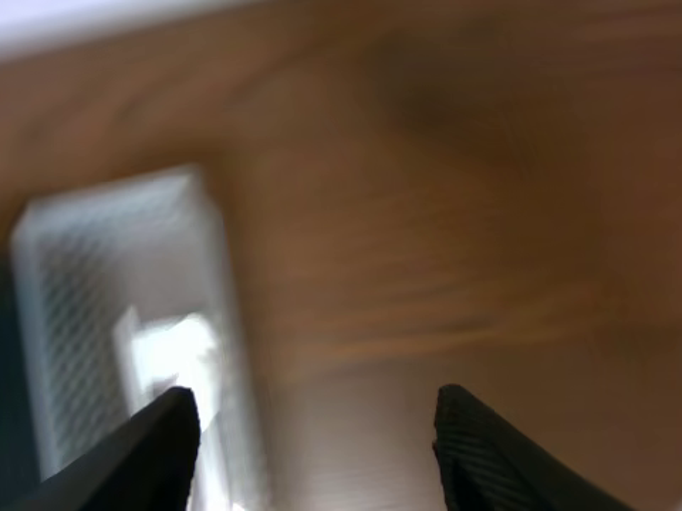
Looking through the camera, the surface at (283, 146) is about 0.396 m away.
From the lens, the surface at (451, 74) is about 0.401 m away.
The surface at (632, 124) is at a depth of 0.392 m.
